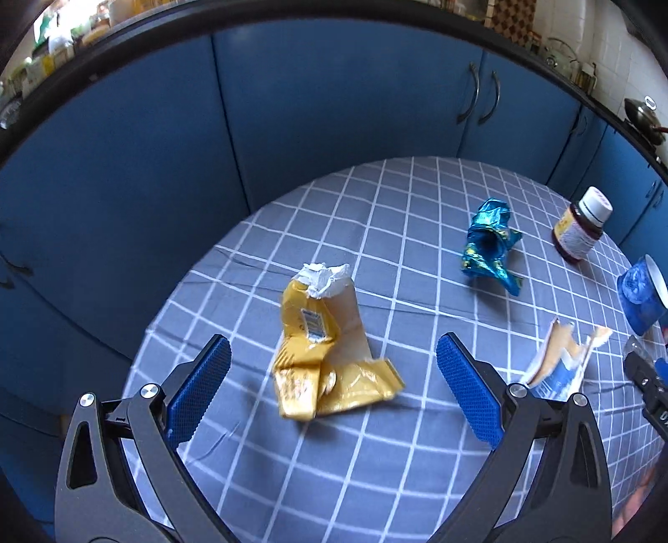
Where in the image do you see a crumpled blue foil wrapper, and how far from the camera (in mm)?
(490,247), 141 mm

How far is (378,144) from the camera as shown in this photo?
1.026 ft

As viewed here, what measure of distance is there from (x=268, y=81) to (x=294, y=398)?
0.260 meters

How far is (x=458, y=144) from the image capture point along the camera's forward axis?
14.96 inches

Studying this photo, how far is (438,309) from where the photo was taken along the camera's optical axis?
0.144 meters

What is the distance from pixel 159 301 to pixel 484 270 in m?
0.418

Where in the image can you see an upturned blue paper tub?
(643, 293)

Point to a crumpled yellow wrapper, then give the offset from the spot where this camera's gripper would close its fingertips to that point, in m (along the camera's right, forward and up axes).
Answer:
(323, 359), offset (-0.004, -0.017, -0.007)

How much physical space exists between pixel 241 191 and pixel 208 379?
245 mm

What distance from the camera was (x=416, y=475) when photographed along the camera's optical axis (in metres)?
0.091

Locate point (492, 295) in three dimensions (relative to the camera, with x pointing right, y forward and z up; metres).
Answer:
(0.107, 0.149, -0.018)

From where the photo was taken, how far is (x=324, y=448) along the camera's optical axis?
0.101 meters

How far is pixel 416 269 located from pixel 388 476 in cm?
12.4

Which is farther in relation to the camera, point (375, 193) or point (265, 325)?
point (375, 193)

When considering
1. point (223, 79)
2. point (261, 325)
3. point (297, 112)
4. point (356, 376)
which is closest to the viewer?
point (356, 376)

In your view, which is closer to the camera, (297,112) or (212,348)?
(212,348)

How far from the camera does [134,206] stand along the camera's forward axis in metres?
0.215

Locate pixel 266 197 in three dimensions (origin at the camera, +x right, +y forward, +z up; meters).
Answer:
(-0.083, 0.308, 0.089)

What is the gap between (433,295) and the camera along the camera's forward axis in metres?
0.150

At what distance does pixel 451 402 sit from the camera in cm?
11.3

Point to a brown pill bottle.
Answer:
(580, 229)
